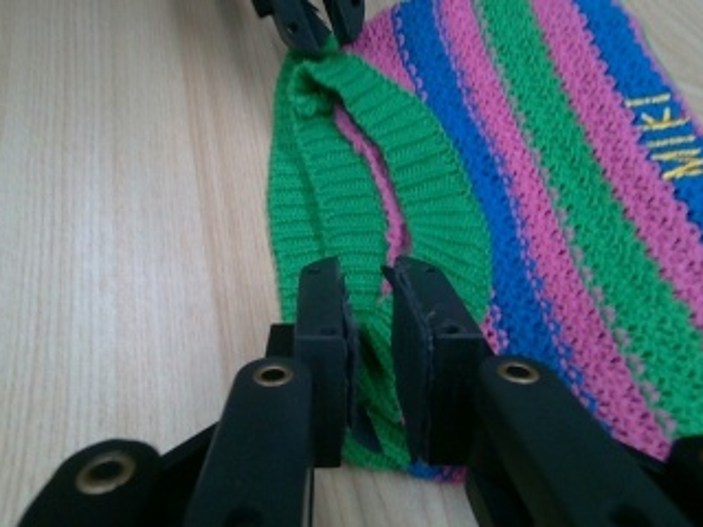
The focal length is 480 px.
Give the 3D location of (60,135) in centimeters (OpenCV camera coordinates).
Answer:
(-10.3, -4.5, 16.3)

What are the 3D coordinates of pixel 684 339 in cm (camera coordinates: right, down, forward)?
(9.1, 2.1, 13.4)

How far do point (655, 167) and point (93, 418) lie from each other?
0.186 metres

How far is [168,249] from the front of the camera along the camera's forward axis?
14.6cm

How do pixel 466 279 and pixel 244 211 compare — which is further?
pixel 244 211

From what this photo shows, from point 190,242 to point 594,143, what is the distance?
0.139m

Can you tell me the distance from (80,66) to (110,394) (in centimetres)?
13.0

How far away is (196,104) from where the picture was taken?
17.4 cm

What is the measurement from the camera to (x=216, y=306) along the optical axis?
0.454 ft

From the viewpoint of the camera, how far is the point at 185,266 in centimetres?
14.3

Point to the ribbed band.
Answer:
(326, 209)

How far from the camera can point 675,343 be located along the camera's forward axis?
0.131 metres

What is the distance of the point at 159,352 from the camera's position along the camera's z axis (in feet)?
0.429

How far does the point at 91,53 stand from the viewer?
0.183 metres

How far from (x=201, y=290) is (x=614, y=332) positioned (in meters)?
0.111

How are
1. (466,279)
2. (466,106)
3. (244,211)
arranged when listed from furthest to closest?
(466,106) → (244,211) → (466,279)

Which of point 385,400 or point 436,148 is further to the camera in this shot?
point 436,148

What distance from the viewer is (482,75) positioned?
0.589 feet
